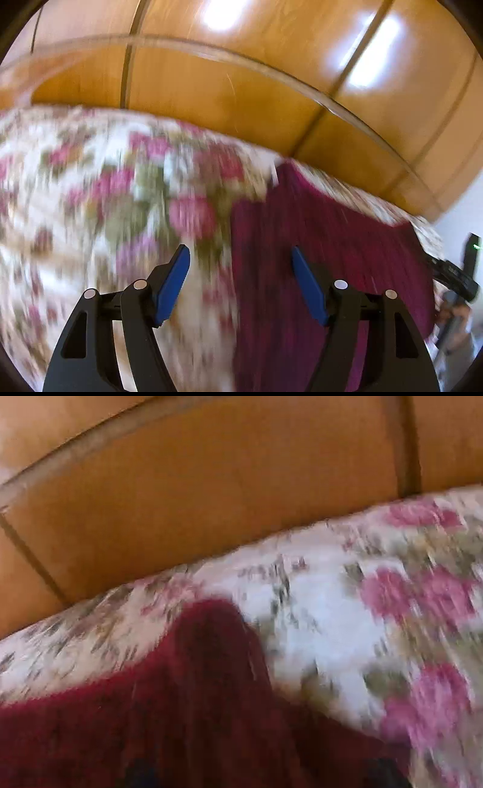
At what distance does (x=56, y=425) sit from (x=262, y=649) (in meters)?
0.263

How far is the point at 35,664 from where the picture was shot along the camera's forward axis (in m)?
0.296

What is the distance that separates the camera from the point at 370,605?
221mm

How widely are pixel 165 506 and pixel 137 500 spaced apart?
0.090ft

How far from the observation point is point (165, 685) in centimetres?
21.9

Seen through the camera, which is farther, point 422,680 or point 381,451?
point 381,451

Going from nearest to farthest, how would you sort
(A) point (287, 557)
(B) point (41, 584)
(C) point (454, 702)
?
(C) point (454, 702) → (A) point (287, 557) → (B) point (41, 584)

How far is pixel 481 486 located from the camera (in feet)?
0.944

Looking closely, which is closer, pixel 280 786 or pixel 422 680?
pixel 280 786

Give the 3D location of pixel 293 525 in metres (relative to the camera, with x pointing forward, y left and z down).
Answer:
(0.357, -0.050, -0.064)

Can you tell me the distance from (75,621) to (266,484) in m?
0.217

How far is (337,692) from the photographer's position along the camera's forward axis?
18.7cm

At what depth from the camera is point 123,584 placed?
0.374m

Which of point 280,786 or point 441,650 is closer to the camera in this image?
point 280,786

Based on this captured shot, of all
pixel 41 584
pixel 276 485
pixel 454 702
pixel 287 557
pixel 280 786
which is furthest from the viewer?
pixel 41 584

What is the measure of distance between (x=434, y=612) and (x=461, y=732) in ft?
0.256

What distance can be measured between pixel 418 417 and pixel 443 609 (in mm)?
189

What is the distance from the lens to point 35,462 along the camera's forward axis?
0.985 feet

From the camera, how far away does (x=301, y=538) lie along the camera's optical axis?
0.302 meters

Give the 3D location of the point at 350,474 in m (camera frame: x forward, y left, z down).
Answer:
(0.321, -0.096, -0.111)

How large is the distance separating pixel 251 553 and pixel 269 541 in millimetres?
21

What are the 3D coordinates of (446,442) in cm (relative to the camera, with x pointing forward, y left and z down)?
(29.3, -18.3, -14.8)

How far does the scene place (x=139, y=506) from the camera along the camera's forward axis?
340 millimetres
